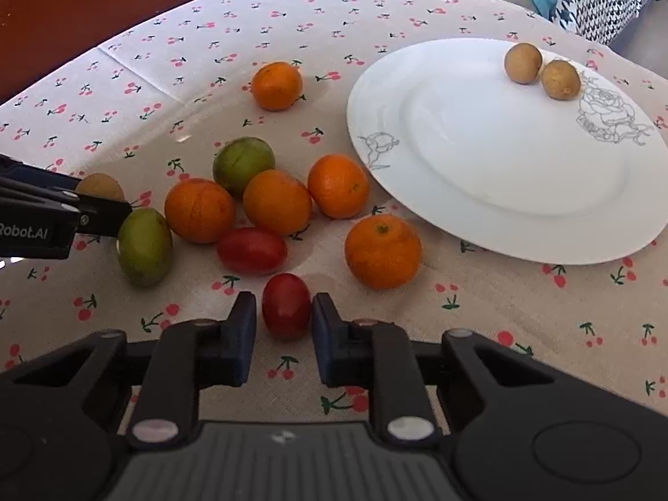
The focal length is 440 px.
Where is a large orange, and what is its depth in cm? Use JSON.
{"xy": [383, 247], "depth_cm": 16.2}
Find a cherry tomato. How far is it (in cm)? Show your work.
Location: (286, 297)
Endpoints: (286, 273), (286, 339)
Size in the image = 339 - 273 = 66 px
True size ≈ 2.6 cm
Distance = focal length × true size / size in the image = 440 × 2.6 / 66 = 17.3 cm
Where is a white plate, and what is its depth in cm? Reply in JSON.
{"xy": [522, 173], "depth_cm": 20.1}
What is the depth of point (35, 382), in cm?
6.8
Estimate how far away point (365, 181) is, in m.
0.193
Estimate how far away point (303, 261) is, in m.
0.190
